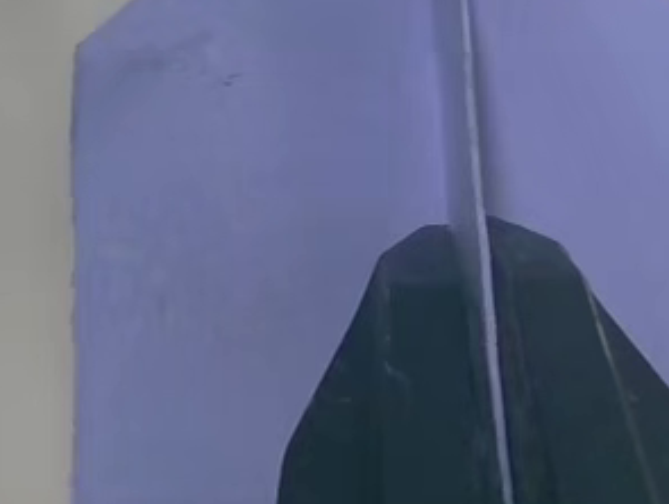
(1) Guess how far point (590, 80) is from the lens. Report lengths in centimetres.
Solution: 12 centimetres
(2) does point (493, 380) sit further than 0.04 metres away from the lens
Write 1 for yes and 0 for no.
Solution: 1
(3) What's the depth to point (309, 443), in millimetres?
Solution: 69 millimetres
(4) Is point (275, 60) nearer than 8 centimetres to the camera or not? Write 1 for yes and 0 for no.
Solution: 0
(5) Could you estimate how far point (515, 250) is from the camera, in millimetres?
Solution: 80 millimetres
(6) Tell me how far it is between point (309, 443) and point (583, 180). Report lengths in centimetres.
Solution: 6 centimetres
